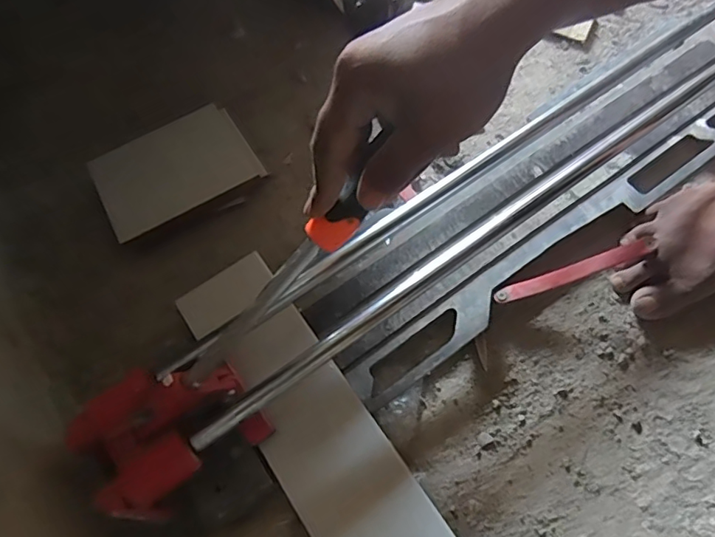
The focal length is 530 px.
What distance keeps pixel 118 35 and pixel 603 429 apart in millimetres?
720

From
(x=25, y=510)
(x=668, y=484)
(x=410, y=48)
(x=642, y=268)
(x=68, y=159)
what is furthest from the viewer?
(x=68, y=159)

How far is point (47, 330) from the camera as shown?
1.603 ft

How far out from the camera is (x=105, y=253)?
547mm

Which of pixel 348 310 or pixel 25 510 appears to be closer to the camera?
pixel 25 510

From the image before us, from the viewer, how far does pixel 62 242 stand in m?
0.540

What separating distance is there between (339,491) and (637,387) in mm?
259

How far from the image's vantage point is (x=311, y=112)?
58.1 centimetres

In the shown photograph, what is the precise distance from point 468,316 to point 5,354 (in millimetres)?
357

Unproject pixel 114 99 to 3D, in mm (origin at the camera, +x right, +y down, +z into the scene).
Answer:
(-299, -208, 671)

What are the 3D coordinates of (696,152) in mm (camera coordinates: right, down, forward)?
(337, -115, 506)

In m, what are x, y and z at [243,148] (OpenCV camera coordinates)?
(-0.114, -0.120, 0.540)

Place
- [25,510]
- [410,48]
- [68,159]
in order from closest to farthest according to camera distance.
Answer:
[410,48], [25,510], [68,159]

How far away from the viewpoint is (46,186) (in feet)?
1.890

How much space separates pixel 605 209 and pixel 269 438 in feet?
1.176

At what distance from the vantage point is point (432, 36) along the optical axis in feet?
0.772

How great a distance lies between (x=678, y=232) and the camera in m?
0.451

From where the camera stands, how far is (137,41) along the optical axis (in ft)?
2.282

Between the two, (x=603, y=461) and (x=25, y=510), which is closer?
(x=25, y=510)

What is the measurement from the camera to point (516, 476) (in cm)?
40.9

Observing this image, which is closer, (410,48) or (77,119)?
(410,48)

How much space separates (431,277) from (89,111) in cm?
49.1

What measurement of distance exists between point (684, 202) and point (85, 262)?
569 mm
